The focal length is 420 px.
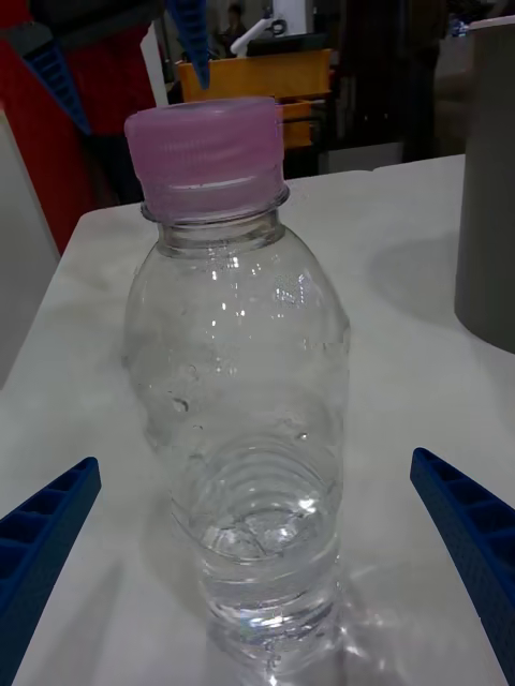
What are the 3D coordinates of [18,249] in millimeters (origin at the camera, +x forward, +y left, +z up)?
(876, 491, 204)

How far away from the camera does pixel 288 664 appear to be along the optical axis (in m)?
0.185

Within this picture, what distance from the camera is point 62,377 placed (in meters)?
0.372

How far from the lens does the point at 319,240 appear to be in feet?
1.914

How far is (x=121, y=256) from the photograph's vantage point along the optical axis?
0.601 meters

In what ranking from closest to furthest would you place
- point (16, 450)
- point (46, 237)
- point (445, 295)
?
1. point (16, 450)
2. point (445, 295)
3. point (46, 237)

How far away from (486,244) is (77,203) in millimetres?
1265

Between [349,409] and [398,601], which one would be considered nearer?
[398,601]

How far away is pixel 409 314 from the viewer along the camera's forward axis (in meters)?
0.409

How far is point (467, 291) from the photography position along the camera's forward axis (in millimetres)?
363

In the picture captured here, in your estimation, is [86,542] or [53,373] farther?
[53,373]

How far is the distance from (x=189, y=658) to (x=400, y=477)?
15.2 cm

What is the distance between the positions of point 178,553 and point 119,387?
0.542 feet

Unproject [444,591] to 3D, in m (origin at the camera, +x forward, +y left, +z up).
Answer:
(0.204, -0.094, -0.120)

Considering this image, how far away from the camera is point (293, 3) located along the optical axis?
2.389 metres

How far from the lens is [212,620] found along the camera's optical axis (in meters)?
0.203

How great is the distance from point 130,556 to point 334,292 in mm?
321

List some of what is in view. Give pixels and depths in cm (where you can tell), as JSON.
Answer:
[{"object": "pink cap", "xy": [207, 153]}, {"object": "yellow-orange crate", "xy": [252, 75], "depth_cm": 114.9}]
